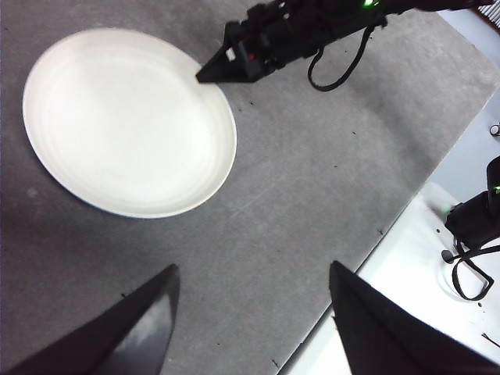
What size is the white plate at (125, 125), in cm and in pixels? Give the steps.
Actual size ≈ 22.9 cm
Edges: (33, 66), (224, 181)
Apparent size = √((224 - 33)² + (181 - 66)²) = 223 px
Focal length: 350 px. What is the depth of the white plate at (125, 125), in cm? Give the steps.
Distance = focal length × actual size / apparent size = 350 × 22.9 / 223 = 35.9 cm
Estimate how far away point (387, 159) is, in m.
0.541
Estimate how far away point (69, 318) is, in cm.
30.6
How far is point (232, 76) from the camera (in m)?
0.422
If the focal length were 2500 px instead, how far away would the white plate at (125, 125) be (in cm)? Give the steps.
Distance = focal length × actual size / apparent size = 2500 × 22.9 / 223 = 256.7 cm
